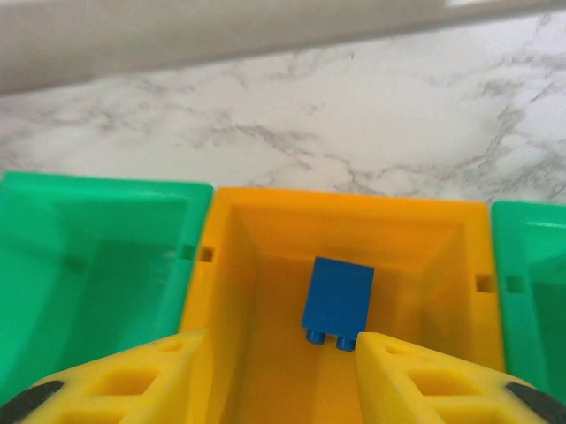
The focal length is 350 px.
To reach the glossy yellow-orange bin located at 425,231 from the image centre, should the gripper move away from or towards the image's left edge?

away from

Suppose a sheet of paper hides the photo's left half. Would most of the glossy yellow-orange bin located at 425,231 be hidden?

no

